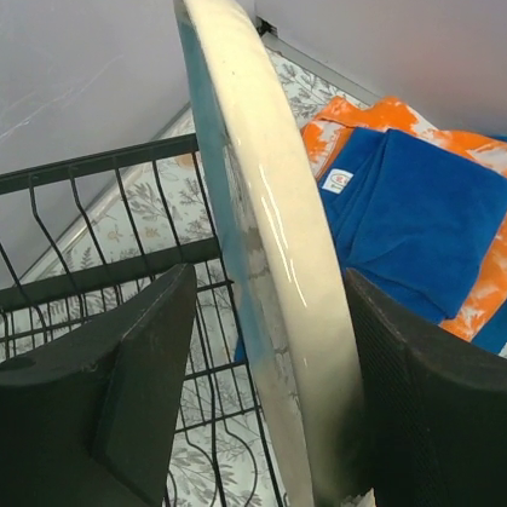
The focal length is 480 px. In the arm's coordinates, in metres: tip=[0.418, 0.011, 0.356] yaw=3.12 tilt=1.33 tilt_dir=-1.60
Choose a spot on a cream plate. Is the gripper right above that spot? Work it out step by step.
Cream plate: at (269, 213)
Going straight down, the gripper lands at: (264, 278)
Error right in the picture: about -0.002 m
Error up in the picture: about -0.008 m (as if seen from straight overhead; perspective puts the point's pixel above the landing spot)
Picture right, in the arm's axes = (cos(yaw), sin(yaw)) = (cos(3.12), sin(3.12)) = (-1.000, 0.022)
Picture up, in the arm's axes = (-sin(yaw), cos(yaw)) = (-0.022, -1.000)
Move = error right * picture right + error up * picture up = -0.002 * (-1.000, 0.022) + (-0.008) * (-0.022, -1.000) = (0.002, 0.008) m
Goal = tip + move = (0.418, 0.011) + (0.002, 0.008) = (0.420, 0.019) m
Distance to move = sqrt(0.002^2 + 0.008^2) = 0.008 m
Lined up (within 0.02 m)? 0.008 < 0.02, so yes
